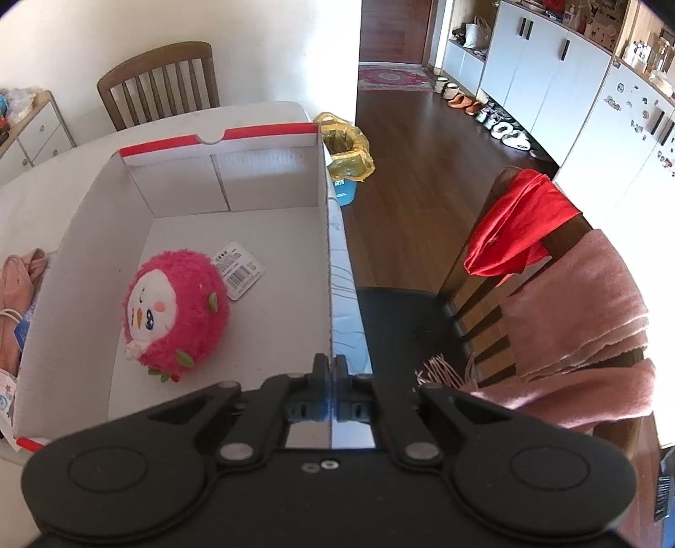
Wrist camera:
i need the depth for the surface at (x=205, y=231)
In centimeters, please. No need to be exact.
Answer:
30
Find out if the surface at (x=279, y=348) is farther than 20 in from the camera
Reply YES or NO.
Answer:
NO.
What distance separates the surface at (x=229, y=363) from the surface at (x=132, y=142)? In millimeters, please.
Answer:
490
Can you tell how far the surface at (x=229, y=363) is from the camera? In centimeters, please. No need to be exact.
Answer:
23
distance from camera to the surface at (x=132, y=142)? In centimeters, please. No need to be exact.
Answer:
43
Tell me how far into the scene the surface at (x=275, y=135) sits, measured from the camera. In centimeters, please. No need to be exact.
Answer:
24
